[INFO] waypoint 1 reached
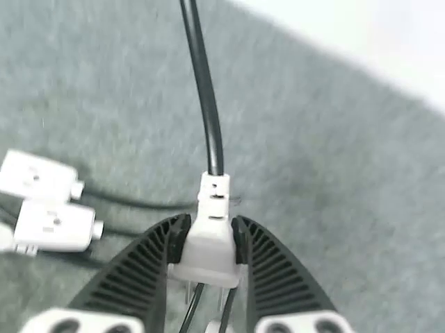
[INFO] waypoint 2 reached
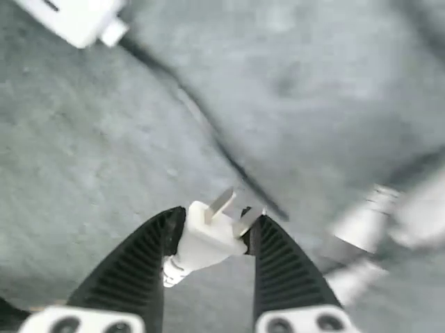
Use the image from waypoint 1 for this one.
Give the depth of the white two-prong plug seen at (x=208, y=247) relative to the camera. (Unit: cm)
11.7
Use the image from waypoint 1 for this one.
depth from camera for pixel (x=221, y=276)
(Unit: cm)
11.7
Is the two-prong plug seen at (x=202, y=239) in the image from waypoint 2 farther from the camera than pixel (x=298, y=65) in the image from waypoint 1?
nope
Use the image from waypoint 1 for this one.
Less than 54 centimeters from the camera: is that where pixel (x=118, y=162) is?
yep
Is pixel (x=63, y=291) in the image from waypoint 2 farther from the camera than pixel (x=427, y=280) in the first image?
nope
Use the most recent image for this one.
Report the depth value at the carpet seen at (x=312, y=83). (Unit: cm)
15.7
